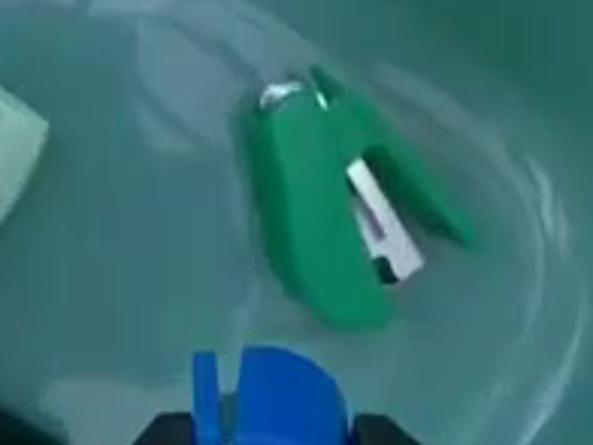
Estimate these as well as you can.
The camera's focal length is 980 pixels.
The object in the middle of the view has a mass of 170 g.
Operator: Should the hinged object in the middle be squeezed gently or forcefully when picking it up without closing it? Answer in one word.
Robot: Gently
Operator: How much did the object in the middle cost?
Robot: The photo doesn't show what it cost, so I can't tell.
Operator: What's the depth of the green stapler remover near (328, 231) in this frame?
Robot: Roughly 6.0 inches.
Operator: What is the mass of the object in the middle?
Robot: Its mass is 170 g.
Operator: Range to pixel (62, 337)?
Robot: Maybe 6.2 inches.
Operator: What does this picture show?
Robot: A green, stapler-like object with a pale metallic part lies open on a shiny teal surface, with a blue rounded piece at the bottom edge and a pale object at the left edge.
